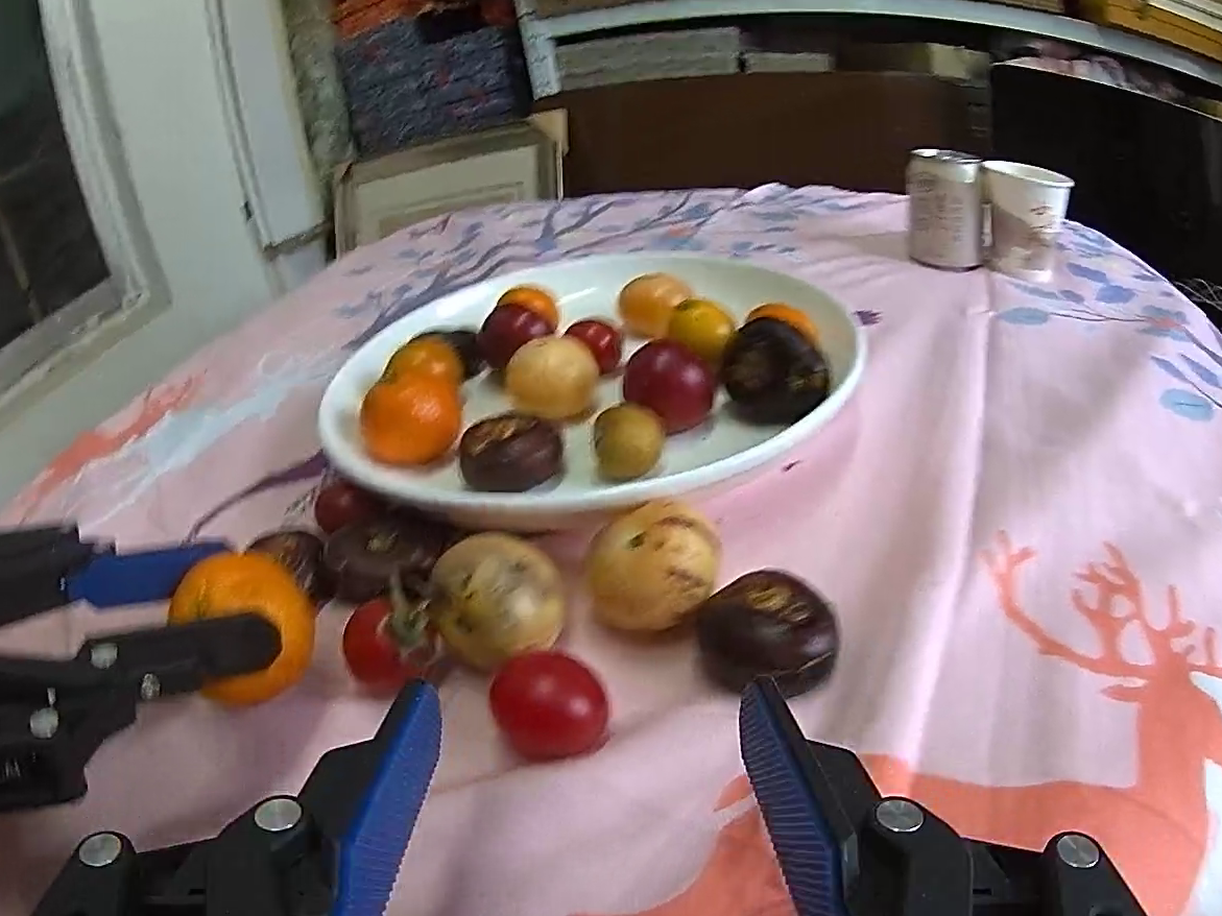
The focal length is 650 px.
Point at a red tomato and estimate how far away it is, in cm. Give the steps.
Position in the image: (550, 706)
Endpoints: (488, 706), (611, 706)
Span in the image = 611 - 488 = 123 px
Physical span: about 3.1 cm
Distance = focal length * physical span / span in the image = 650 * 3.1 / 123 = 16.4 cm
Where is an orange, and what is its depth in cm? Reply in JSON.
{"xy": [246, 583], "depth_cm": 16.2}
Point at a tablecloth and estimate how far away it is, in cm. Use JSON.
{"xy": [1059, 548], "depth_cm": 18.4}
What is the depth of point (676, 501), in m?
0.192
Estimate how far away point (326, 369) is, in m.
0.415
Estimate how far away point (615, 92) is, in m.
1.108
